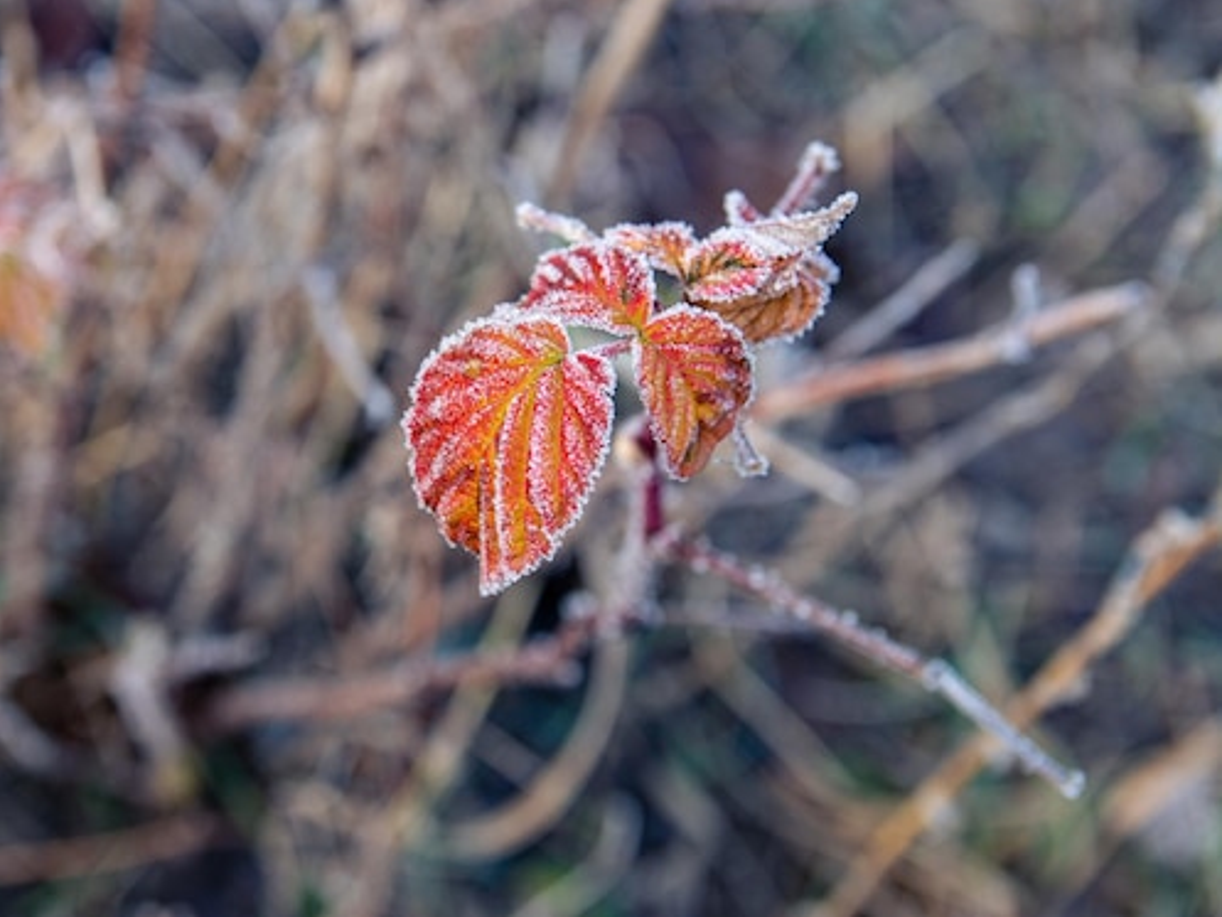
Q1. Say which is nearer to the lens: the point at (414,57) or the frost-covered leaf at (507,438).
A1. frost-covered leaf at (507,438)

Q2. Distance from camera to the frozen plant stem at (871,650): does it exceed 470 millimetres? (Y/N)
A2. N

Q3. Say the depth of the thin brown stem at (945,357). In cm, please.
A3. 41.3

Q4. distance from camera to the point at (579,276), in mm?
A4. 310

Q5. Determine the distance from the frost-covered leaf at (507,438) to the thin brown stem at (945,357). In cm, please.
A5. 13.9

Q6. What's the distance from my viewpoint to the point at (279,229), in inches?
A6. 22.1

